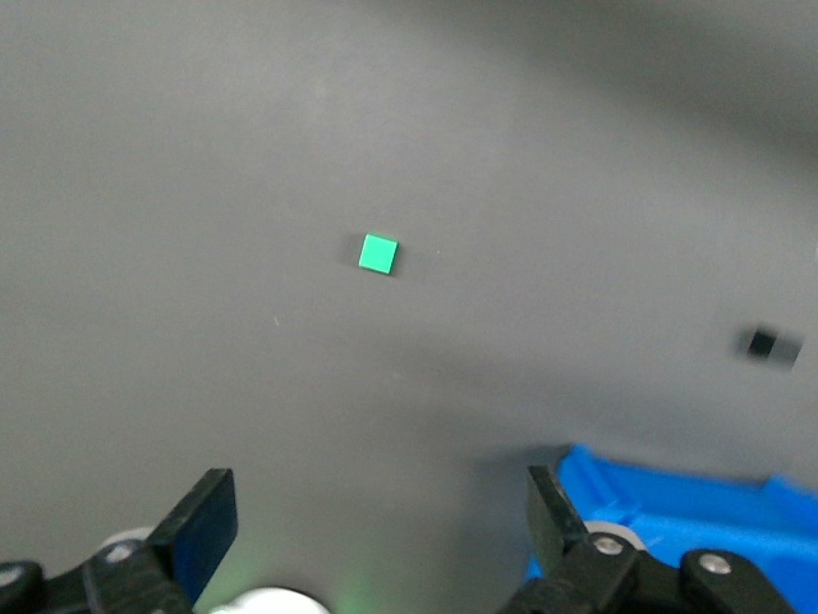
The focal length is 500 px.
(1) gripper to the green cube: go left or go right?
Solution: left
